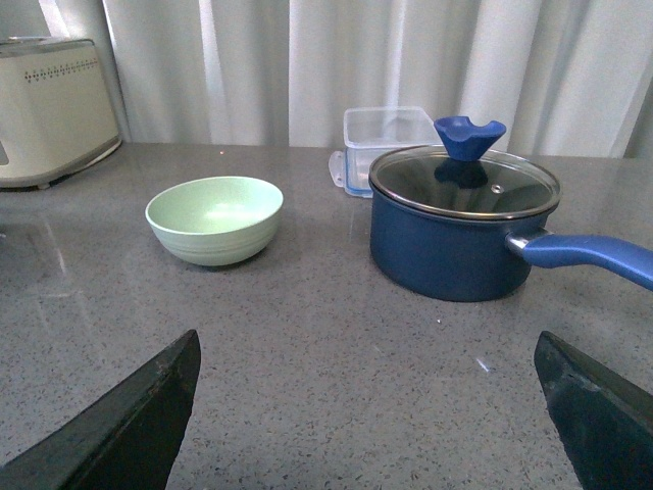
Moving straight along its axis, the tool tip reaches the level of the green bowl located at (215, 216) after 13.8 inches.
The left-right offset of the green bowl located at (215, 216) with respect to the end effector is 5.4 inches to the left.
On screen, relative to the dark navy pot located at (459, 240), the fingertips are lower.
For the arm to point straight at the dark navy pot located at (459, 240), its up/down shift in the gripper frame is 3.4 inches down.
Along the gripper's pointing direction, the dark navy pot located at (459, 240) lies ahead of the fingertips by 8.3 inches.
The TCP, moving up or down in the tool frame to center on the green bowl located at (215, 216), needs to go 5.3 inches down.
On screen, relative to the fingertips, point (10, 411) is lower.
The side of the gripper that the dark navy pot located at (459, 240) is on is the right.
